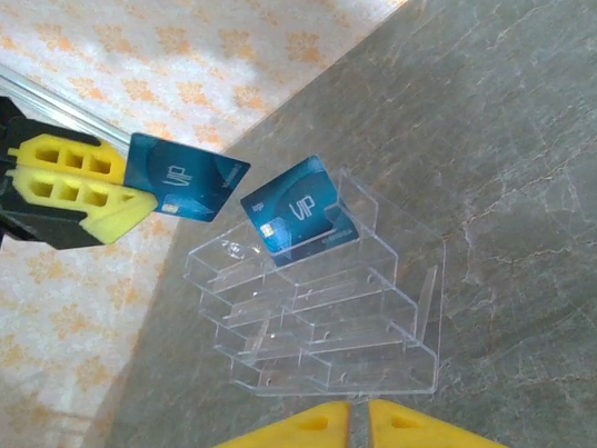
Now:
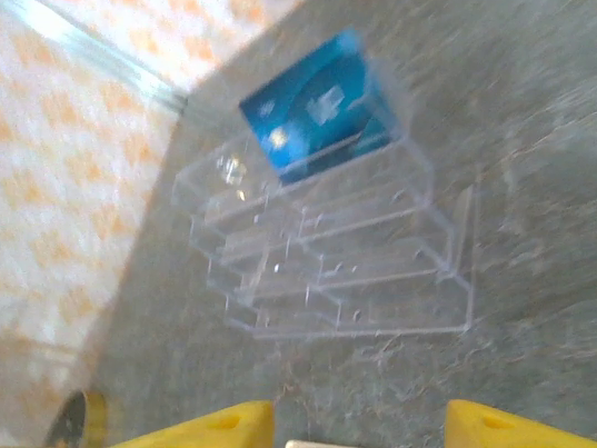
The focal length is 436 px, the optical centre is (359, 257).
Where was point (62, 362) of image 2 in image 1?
[77, 431]
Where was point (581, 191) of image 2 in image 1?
[524, 246]
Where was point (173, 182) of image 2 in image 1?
[185, 254]
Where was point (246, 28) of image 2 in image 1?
[248, 115]
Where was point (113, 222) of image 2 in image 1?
[129, 293]
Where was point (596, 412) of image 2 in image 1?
[544, 430]
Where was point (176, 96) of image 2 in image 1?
hidden
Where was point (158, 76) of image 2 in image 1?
hidden
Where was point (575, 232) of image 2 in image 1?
[520, 280]
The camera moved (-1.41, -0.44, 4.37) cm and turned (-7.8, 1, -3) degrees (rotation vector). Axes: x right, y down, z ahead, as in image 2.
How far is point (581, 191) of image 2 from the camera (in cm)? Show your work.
Match in image 1: (524, 246)
Lens distortion: small
Corrected for the turn = (524, 246) rotated by (7.8, -1, 3) degrees = (519, 195)
Shift in x = 519 - 581 = -62 px
Pixels from centre = 519 - 359 = 160 px
Depth = (focal length * move right - pixels from centre * move ahead) / shift = (436 * (-1.41) - 160 * 4.37) / (-62) = (-614.76 - 699.2) / (-62) = -1313.96 / (-62) = 21.2 cm
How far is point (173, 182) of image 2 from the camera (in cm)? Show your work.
Match in image 1: (185, 254)
Lens distortion: small
Corrected for the turn = (185, 254) rotated by (7.8, -1, 3) degrees = (176, 184)
Shift in x = 176 - 173 = 3 px, too small to triangulate
Depth: about 64.8 cm
